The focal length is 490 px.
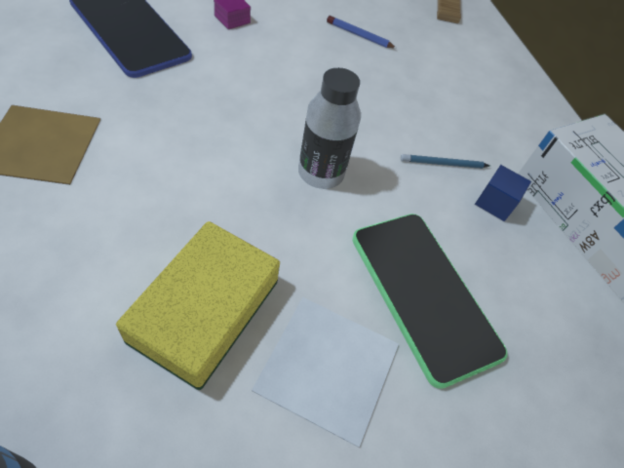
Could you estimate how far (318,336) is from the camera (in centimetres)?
37.3

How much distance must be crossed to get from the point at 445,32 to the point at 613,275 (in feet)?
1.231

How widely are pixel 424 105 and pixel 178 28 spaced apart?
0.298m

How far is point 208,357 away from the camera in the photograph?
12.64 inches

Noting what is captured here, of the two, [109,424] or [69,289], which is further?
[69,289]

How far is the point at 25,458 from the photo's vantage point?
0.304 meters

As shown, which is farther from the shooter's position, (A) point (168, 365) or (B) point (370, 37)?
(B) point (370, 37)

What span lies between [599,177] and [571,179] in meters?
0.025

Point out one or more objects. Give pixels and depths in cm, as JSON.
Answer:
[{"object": "bottle", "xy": [331, 130], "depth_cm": 39.8}, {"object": "tile", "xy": [44, 143], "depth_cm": 44.3}, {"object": "block", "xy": [232, 13], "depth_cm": 56.3}, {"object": "sponge", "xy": [200, 304], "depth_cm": 34.1}]

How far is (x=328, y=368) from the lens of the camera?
36.0 cm

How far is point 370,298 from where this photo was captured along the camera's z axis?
1.312 feet

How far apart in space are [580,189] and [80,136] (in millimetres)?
461

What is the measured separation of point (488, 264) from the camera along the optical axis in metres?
0.435

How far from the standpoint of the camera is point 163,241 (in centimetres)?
40.5

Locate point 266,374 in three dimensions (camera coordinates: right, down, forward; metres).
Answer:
(-0.033, 0.102, 0.351)

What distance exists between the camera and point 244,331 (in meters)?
0.370

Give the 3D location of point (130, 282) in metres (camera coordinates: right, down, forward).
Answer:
(-0.142, 0.038, 0.380)

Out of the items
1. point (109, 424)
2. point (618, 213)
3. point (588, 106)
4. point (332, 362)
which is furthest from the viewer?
point (588, 106)
